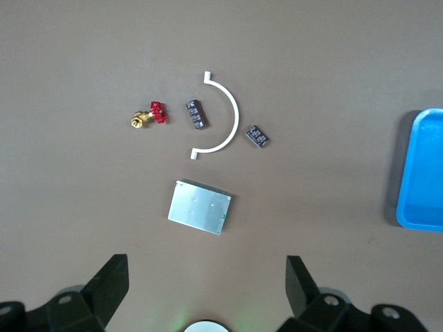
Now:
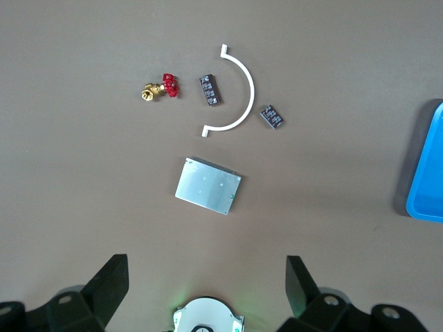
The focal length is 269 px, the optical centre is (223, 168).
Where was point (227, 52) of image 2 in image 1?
[210, 79]
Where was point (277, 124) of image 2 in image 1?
[262, 143]
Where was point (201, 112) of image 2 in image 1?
[189, 136]
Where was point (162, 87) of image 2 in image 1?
[150, 114]
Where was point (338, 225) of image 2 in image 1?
[331, 239]
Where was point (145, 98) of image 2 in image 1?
[135, 125]
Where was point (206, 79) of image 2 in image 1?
[192, 104]
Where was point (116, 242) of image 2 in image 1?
hidden
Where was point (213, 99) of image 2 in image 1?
[199, 123]
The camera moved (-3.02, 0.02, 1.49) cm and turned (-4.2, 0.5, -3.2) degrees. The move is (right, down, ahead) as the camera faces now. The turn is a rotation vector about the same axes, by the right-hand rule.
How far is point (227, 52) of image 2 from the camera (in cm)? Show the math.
Match in image 1: (210, 79)
Lens distortion: small
Without the rotation = (210, 79) rotated by (4.2, -0.5, 3.2) degrees = (213, 56)
Disparity in x = 213 - 227 = -14 px
Pixels from centre = 213 - 223 = -10 px
Depth = (focal length * move right - pixels from centre * move ahead) / disparity = (269 * (-3.02) - (-10) * 1.49) / (-14) = (-812.38 - (-14.9)) / (-14) = -797.48 / (-14) = 57.0 cm
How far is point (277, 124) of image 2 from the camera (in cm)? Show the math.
Match in image 1: (262, 143)
Lens distortion: small
Without the rotation = (262, 143) rotated by (4.2, -0.5, 3.2) degrees = (262, 125)
Disparity in x = 262 - 277 = -15 px
Pixels from centre = 262 - 223 = 39 px
Depth = (focal length * move right - pixels from centre * move ahead) / disparity = (269 * (-3.02) - 39 * 1.49) / (-15) = (-812.38 - 58.11) / (-15) = -870.49 / (-15) = 58.0 cm
